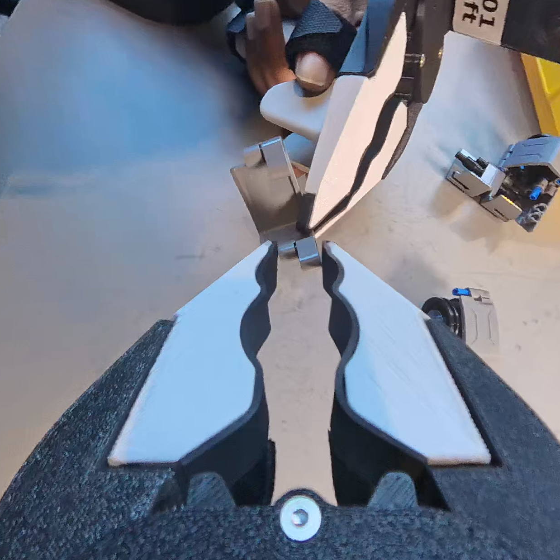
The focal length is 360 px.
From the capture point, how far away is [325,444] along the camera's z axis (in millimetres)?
187

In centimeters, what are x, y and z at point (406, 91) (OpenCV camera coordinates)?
(7.0, -10.2, 19.5)

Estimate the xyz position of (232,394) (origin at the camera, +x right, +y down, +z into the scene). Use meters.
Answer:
(-0.009, 0.024, 0.075)

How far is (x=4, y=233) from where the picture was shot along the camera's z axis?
0.618ft

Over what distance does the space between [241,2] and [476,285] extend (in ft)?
0.79

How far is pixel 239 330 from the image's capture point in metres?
0.09

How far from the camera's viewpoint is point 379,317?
0.308 feet

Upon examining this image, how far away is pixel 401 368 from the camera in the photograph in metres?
0.08

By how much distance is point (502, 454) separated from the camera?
0.200ft

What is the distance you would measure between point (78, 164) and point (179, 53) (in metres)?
0.11

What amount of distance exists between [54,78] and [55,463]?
0.771 feet

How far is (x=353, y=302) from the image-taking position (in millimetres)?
100

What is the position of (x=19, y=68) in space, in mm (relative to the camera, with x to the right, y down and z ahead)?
(-147, -120, 219)

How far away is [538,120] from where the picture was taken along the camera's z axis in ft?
1.04

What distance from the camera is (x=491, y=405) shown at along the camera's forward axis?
6.9 centimetres
